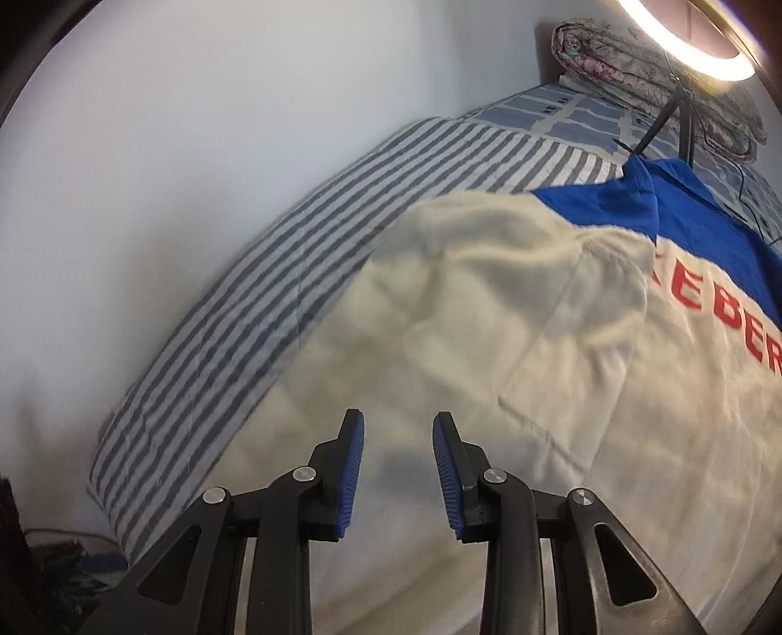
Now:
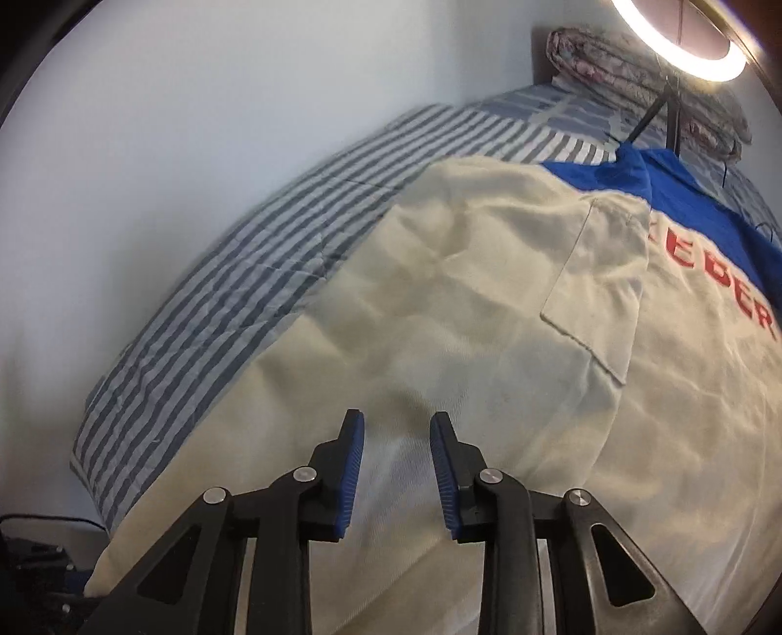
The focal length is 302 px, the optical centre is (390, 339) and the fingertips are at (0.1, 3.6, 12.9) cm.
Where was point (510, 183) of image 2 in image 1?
[493, 225]
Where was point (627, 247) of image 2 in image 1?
[622, 300]
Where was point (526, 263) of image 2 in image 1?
[498, 332]
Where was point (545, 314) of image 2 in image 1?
[505, 398]
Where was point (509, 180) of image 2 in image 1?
[493, 221]
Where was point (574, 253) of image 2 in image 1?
[555, 315]
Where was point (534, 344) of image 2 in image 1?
[485, 435]
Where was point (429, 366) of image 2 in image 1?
[381, 448]
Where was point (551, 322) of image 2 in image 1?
[510, 407]
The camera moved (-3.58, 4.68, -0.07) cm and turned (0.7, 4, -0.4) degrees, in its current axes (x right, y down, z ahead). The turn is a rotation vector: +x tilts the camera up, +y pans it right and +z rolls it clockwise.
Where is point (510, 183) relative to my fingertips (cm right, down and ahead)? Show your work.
In image 1: (493, 225)
Lens distortion: too large to triangulate
Estimated depth ≈ 21.4 cm
Right of the camera ≈ 10.0 cm
Down from the camera ≈ -13.0 cm
From the fingertips = (right, down, depth) - fingertips = (10.0, -13.0, 21.4) - (0.1, 3.6, 12.9) = (9.9, -16.6, 8.5) cm
Between the fingers? no
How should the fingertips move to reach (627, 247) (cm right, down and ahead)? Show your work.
In image 1: (622, 300)
Lens distortion: too large to triangulate
Estimated depth ≈ 16.1 cm
Right of the camera ≈ 17.2 cm
Down from the camera ≈ -6.7 cm
From the fingertips = (right, down, depth) - fingertips = (17.2, -6.7, 16.1) - (0.1, 3.6, 12.9) = (17.1, -10.3, 3.2) cm
Between the fingers? no
